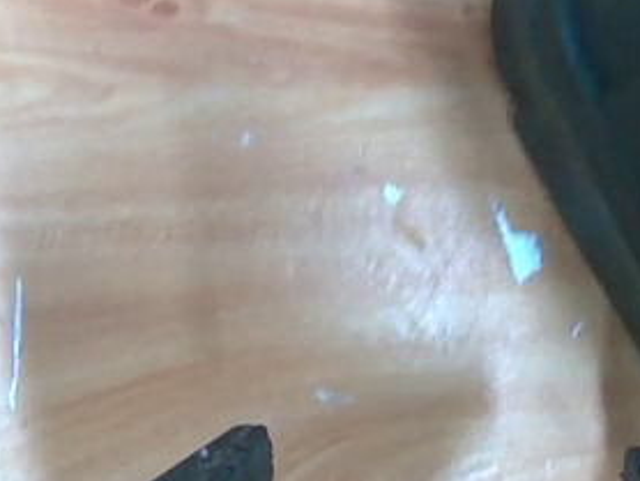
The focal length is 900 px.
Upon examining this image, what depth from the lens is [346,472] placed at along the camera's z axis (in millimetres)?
171

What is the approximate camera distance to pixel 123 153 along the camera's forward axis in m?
0.16

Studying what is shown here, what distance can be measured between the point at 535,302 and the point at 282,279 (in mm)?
51

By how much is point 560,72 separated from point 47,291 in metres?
0.09

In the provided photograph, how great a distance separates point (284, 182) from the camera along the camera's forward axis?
0.550ft

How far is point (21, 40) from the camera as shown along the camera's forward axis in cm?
15.9

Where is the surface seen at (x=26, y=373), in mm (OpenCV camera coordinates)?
(-50, 23, 160)

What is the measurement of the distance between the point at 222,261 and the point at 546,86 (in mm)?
64

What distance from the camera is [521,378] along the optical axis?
0.18 metres

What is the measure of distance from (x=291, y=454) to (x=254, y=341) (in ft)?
0.07

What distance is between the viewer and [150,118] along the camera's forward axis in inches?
6.41

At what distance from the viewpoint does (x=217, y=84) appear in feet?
0.54

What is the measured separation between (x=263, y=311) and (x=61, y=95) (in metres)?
0.05

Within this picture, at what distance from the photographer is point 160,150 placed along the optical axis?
6.43 inches

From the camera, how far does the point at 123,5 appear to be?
16.2cm

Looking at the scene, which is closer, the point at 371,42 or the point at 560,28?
the point at 560,28

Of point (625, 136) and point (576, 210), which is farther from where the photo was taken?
point (576, 210)

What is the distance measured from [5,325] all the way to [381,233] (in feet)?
0.22

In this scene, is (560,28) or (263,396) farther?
(263,396)

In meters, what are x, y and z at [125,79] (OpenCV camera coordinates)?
(-0.032, -0.027, 0.162)

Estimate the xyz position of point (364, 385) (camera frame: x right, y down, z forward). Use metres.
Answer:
(0.009, 0.028, 0.171)
